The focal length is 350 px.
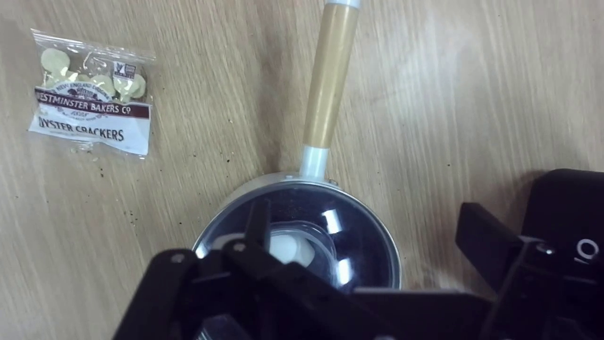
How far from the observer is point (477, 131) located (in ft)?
1.170

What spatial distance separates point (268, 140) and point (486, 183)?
0.763ft

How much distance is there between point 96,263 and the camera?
330 mm

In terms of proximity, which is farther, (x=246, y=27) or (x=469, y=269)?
(x=469, y=269)

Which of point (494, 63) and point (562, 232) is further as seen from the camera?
point (494, 63)

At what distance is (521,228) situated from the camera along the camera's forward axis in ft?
1.229

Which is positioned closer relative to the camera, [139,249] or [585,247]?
[585,247]

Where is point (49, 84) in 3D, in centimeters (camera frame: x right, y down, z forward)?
(-21.5, -7.4, 29.5)

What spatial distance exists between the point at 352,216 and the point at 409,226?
13.1 centimetres

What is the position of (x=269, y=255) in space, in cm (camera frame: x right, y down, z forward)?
(-1.0, 2.7, 11.0)

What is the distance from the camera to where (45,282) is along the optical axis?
32.6 cm

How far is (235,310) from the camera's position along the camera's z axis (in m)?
0.115

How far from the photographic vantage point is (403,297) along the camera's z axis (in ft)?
0.308

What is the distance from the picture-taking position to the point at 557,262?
109 mm

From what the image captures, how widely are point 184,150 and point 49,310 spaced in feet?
0.655

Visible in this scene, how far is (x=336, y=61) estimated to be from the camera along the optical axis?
0.246 m

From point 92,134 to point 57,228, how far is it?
9.8 centimetres

